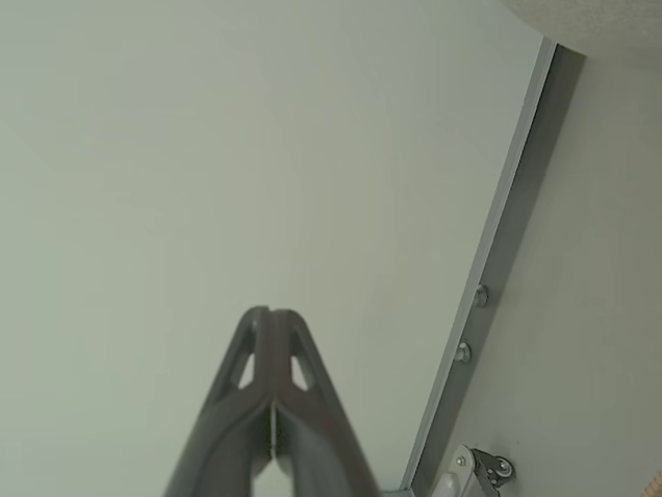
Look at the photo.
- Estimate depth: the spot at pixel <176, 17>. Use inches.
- about 21.8 inches
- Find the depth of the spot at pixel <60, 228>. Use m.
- about 0.609 meters
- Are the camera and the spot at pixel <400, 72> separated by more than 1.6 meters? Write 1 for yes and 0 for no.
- 0
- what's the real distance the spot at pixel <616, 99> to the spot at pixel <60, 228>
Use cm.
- about 69.2 centimeters
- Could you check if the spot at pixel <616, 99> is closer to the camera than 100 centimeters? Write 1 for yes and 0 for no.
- 1
